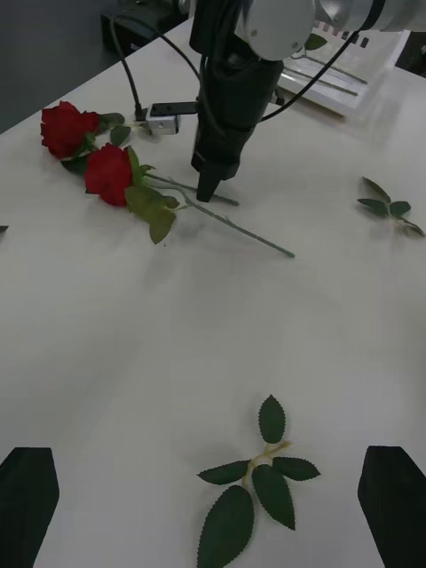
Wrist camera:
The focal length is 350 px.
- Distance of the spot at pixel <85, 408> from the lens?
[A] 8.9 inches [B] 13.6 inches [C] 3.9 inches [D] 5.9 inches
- [B] 13.6 inches
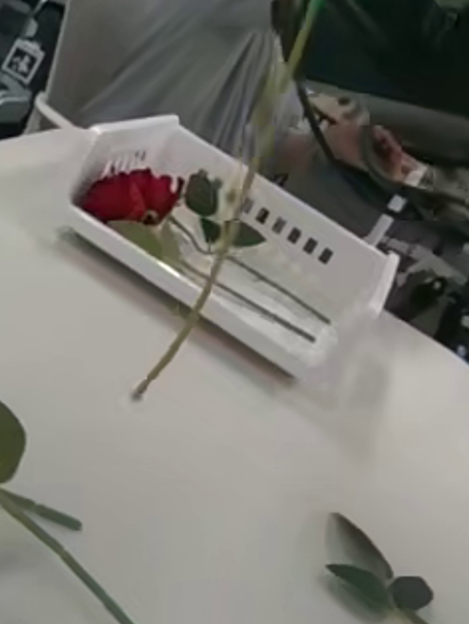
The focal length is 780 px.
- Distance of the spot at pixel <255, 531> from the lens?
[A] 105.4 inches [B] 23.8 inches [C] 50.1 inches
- [B] 23.8 inches
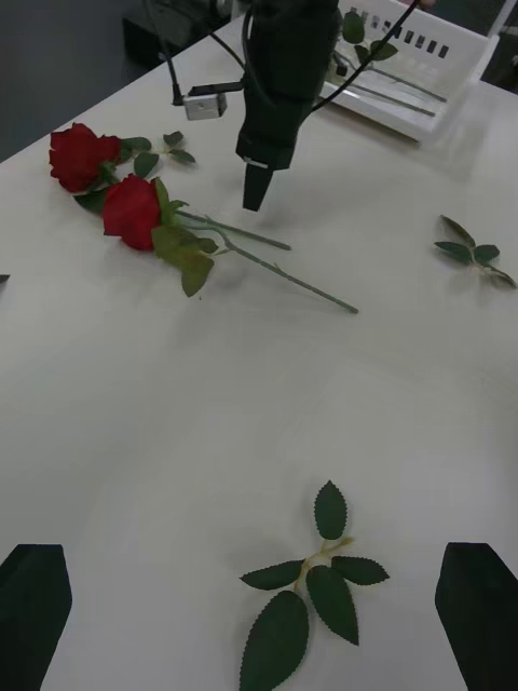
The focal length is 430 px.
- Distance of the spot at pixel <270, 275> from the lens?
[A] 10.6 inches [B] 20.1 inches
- [B] 20.1 inches
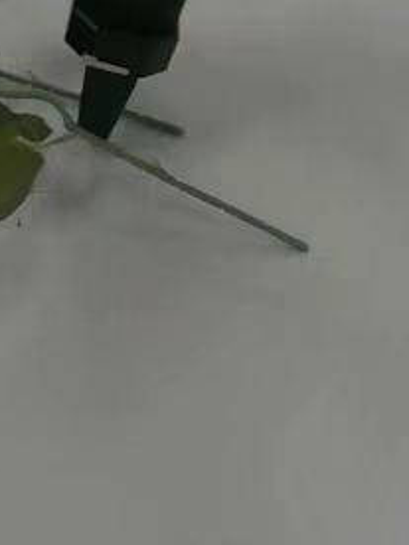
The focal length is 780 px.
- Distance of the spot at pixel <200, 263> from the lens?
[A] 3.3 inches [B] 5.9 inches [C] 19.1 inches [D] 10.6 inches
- [C] 19.1 inches
